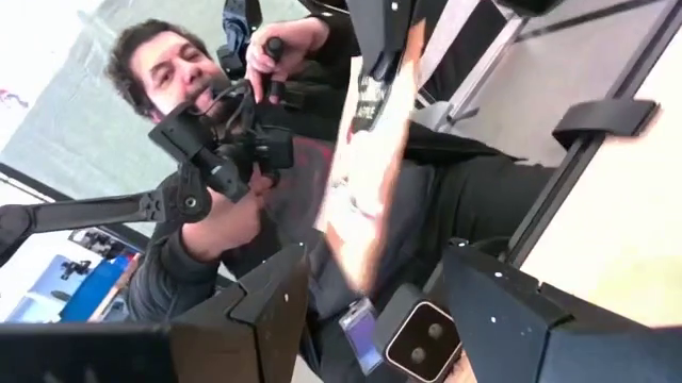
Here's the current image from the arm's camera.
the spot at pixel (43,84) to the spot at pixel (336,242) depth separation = 113.4 cm.
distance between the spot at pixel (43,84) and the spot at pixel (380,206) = 165.6 cm.
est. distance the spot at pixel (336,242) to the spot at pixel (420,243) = 48.7 cm.
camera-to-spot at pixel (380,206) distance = 10.2 cm.
